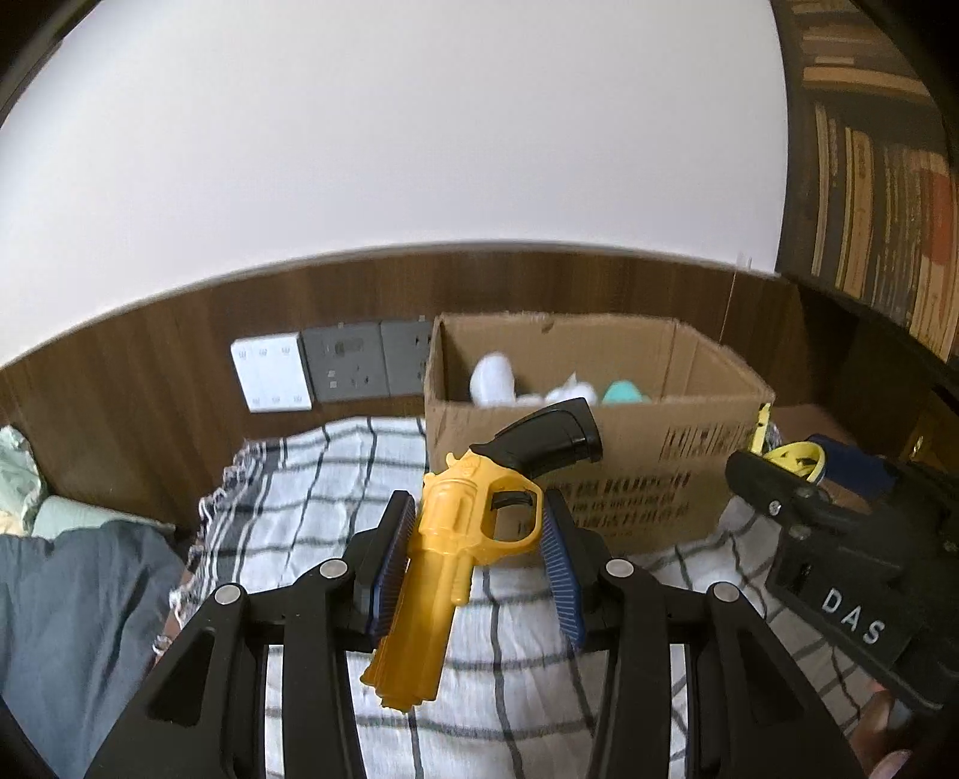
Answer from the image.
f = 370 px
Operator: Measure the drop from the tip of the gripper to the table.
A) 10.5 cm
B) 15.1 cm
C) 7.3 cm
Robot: B
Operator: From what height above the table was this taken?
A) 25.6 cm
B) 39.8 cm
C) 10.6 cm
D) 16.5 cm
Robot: A
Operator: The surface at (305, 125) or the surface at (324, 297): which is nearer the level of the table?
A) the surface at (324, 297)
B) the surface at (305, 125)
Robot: A
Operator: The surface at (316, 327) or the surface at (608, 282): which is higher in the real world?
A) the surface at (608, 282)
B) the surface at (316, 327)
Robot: A
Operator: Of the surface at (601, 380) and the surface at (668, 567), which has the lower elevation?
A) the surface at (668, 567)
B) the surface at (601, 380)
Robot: A
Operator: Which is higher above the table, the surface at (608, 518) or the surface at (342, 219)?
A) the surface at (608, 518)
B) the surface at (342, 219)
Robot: B
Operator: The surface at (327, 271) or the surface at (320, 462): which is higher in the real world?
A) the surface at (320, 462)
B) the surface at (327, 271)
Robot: B
